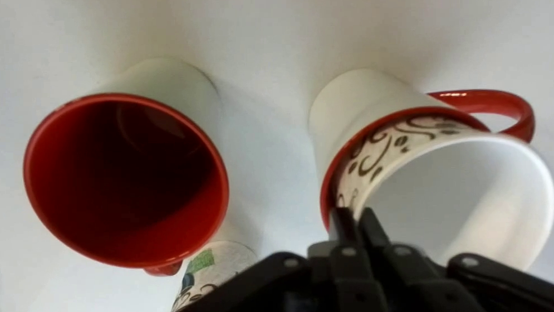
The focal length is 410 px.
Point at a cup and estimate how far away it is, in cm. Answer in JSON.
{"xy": [125, 176], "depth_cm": 25.4}
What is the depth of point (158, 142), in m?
0.280
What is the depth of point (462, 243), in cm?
20.3
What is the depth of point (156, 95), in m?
0.171
